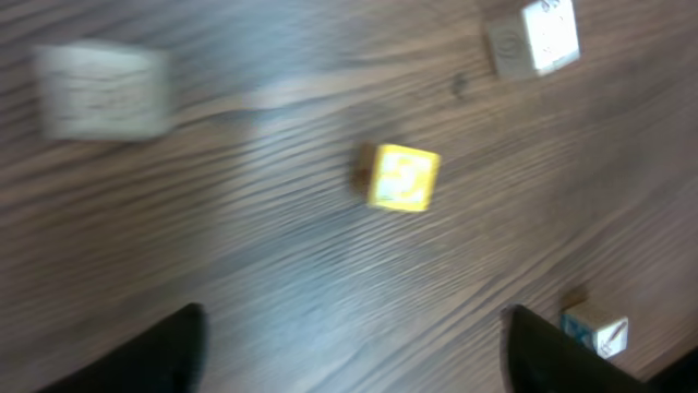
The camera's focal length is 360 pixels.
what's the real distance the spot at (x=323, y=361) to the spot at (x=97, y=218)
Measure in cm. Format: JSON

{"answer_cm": 14.6}

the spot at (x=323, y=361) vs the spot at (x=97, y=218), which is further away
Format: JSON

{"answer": "spot at (x=323, y=361)"}

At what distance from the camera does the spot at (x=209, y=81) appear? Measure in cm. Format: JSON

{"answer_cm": 16.1}

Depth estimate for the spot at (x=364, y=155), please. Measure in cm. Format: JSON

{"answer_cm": 19.4}

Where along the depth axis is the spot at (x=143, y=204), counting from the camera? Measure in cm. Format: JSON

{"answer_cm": 16.4}

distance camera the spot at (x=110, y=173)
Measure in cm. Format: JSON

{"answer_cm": 15.6}

